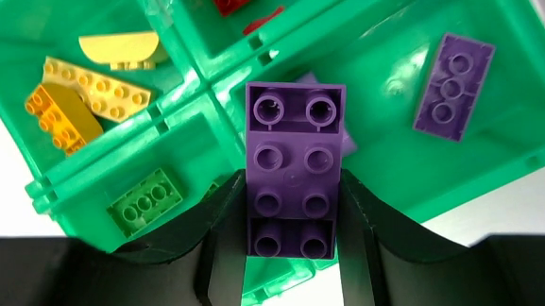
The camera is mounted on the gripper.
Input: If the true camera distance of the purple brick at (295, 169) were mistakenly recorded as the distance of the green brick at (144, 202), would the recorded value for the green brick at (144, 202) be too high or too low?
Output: too low
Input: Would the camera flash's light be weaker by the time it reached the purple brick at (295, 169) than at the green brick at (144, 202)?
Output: no
